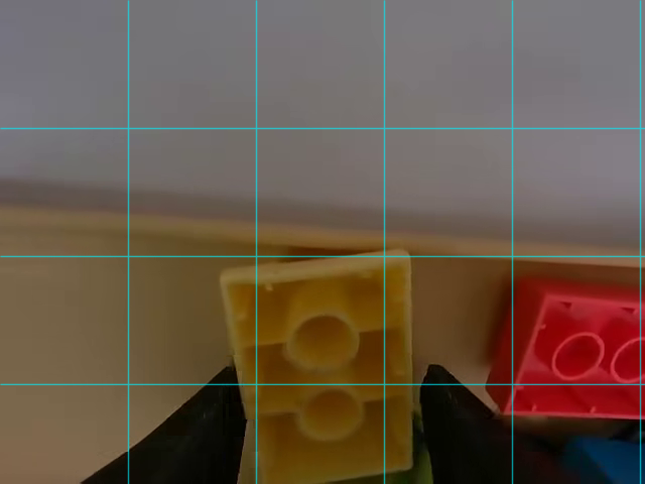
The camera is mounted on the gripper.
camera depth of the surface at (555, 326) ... 89 mm
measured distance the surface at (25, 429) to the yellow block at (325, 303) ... 82 mm
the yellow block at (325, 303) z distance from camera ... 75 mm
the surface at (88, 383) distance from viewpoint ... 93 mm
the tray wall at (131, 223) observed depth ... 81 mm
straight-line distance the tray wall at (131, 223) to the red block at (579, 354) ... 105 mm
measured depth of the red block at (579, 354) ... 92 mm
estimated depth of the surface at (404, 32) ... 77 mm
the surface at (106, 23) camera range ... 71 mm
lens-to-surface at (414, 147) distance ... 84 mm
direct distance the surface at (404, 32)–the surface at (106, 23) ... 56 mm
